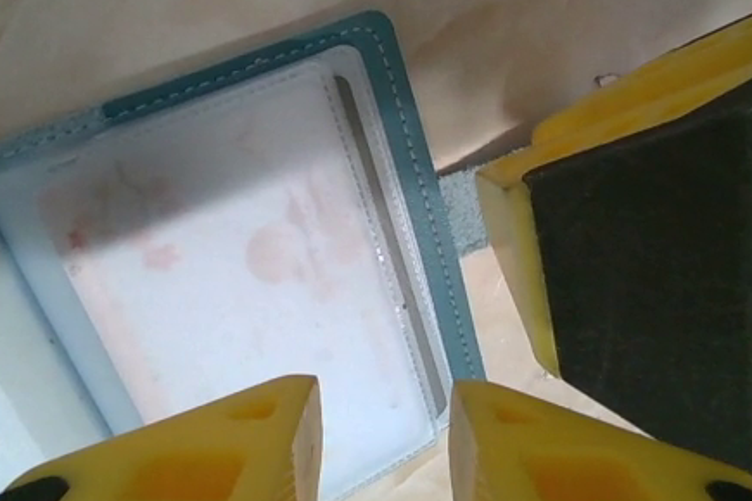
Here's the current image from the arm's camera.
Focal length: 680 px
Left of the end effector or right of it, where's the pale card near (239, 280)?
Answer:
Going by the photo, left.
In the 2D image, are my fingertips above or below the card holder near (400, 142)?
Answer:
In the 2D image, the fingertips are below the card holder near (400, 142).
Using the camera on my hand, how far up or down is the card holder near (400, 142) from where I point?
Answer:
1.3cm up in the wrist view.
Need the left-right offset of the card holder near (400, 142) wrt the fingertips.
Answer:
Looks like 0.3cm to the right.
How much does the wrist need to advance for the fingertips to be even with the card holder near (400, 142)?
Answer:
6.1cm from the fingertips.
